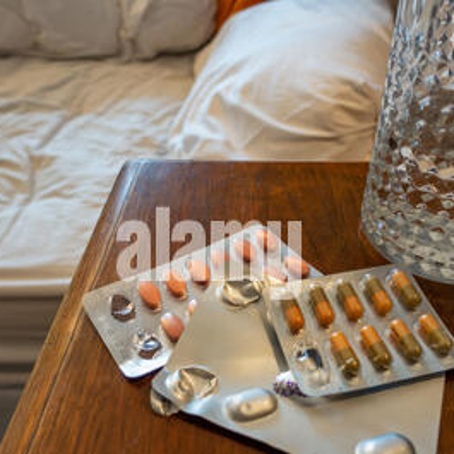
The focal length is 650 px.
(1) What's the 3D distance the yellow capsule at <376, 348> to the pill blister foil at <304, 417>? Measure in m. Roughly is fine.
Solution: Roughly 0.04 meters
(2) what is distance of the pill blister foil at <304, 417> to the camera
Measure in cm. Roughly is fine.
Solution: Roughly 22 centimeters
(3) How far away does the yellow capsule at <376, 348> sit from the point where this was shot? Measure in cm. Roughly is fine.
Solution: Roughly 24 centimeters
